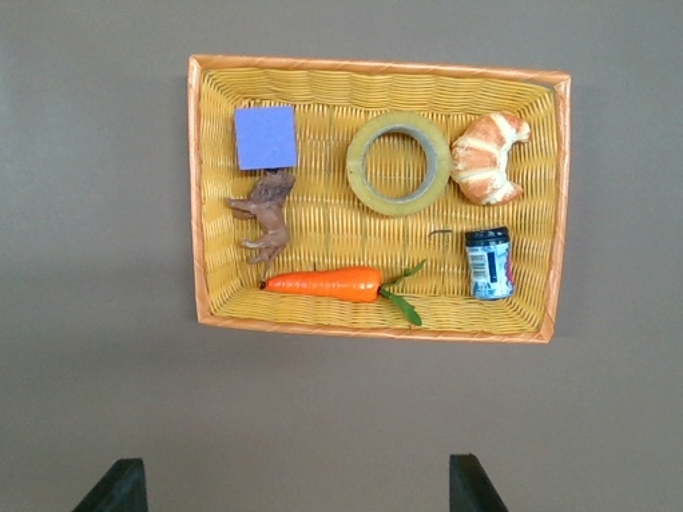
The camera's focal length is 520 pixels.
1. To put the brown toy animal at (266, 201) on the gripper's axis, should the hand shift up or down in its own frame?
up
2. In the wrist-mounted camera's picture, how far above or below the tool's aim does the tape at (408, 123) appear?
17.4 centimetres up
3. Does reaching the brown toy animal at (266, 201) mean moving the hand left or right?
left
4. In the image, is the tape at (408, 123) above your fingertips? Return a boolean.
true
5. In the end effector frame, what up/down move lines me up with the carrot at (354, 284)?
0.2 centimetres up
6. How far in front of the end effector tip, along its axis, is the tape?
roughly 39.9 centimetres
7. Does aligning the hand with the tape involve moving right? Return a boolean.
true
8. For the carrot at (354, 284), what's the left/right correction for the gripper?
3.9 centimetres right
